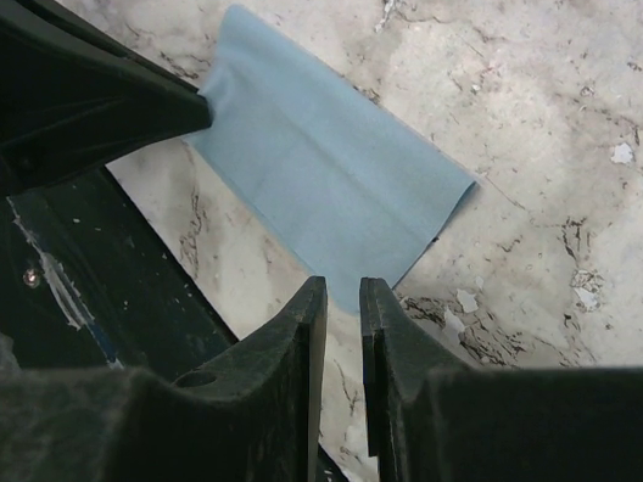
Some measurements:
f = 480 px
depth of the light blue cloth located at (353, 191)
About 186 mm from the camera.

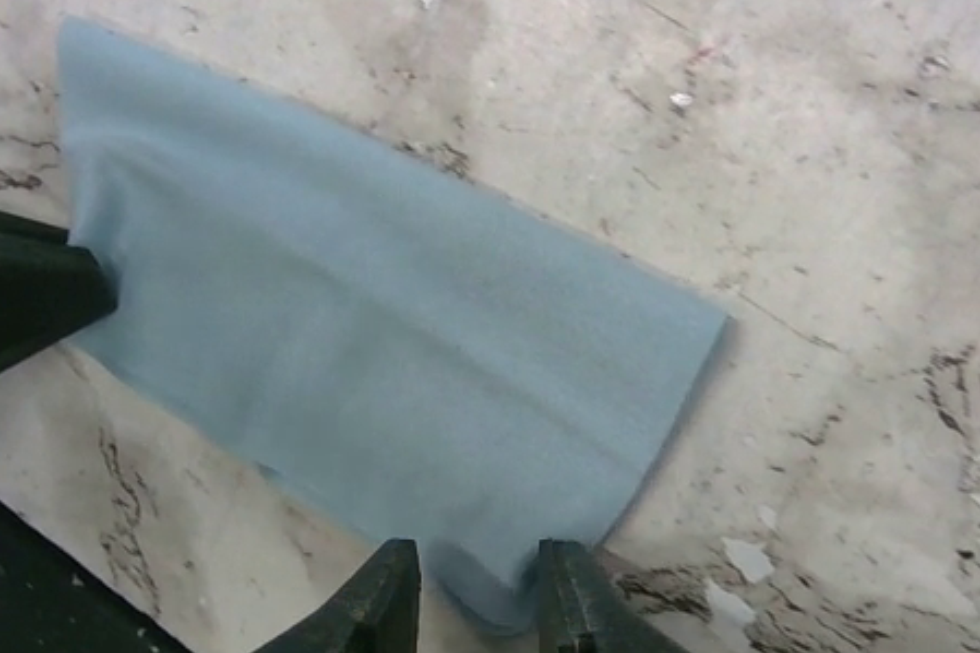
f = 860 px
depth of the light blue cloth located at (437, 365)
About 154 mm from the camera.

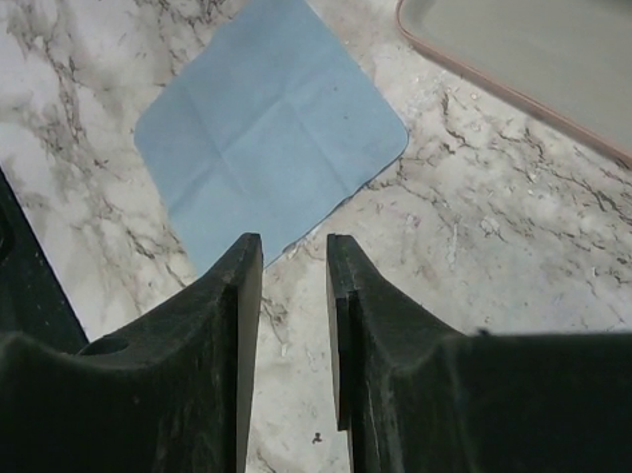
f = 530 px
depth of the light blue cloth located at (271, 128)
About 282 mm from the camera.

